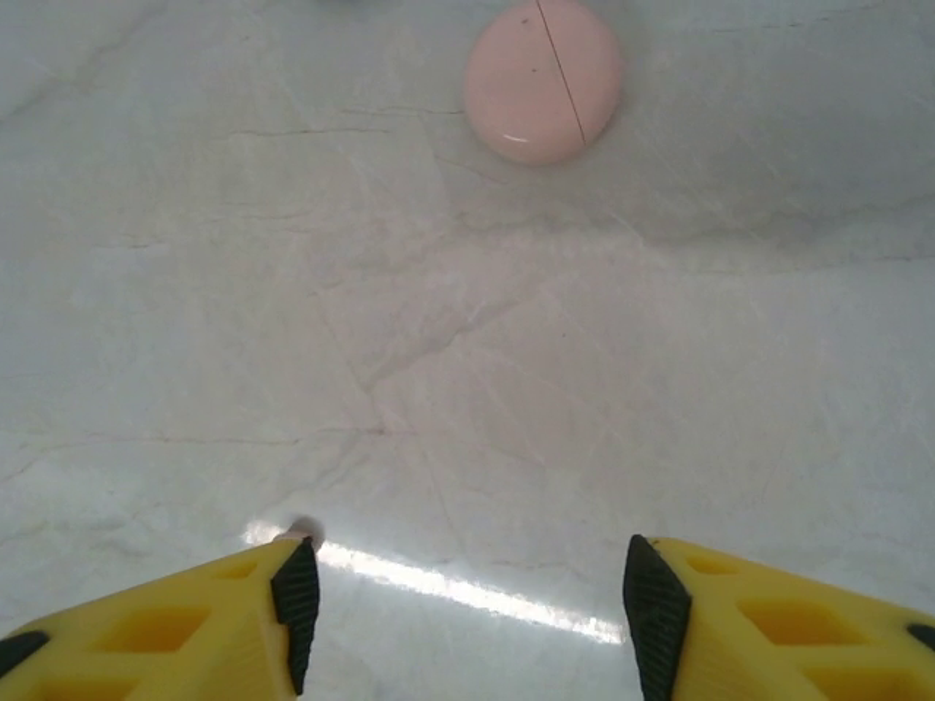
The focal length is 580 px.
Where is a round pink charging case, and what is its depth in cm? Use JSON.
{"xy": [544, 73], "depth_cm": 17.2}
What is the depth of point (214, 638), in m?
0.061
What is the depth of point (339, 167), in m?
0.212
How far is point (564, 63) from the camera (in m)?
0.170
